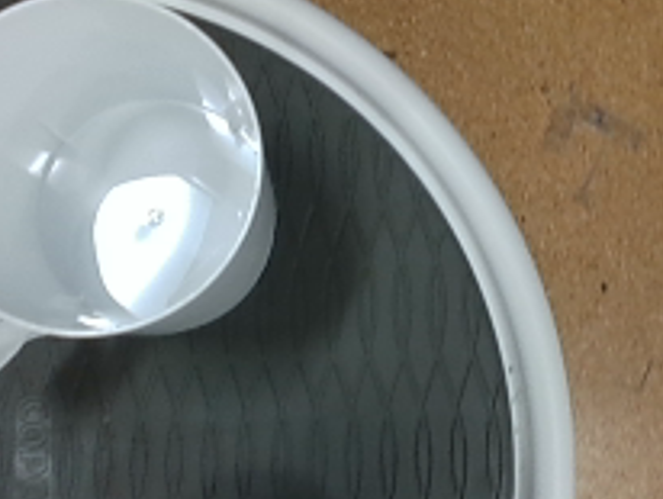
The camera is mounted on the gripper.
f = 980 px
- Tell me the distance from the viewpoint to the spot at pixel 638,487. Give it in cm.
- 44.7 centimeters.
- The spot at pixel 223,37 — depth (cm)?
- 29.6 centimeters.
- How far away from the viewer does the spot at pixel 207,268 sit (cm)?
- 27.9 centimeters.
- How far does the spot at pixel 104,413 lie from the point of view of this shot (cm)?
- 28.1 centimeters.
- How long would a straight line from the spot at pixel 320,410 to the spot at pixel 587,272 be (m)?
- 0.224 meters.
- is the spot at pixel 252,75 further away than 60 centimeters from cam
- No.
